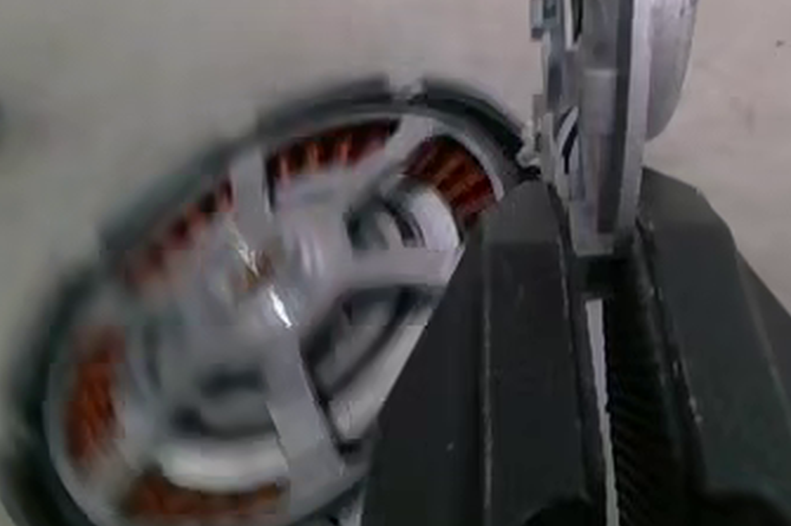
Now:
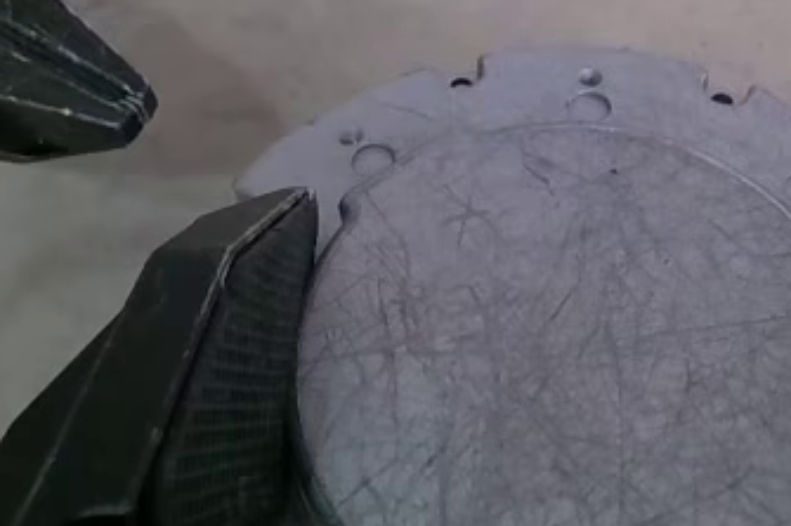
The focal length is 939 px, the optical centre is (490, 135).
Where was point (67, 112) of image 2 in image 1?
out of view
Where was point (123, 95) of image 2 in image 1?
out of view
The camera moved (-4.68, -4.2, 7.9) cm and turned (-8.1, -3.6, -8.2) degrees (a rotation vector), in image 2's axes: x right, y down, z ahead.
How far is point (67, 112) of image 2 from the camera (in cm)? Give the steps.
In image 1: out of view, so can't triangulate
Estimated depth ≈ 11.2 cm
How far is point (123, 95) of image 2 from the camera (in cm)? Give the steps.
In image 1: out of view, so can't triangulate
Estimated depth ≈ 11.8 cm
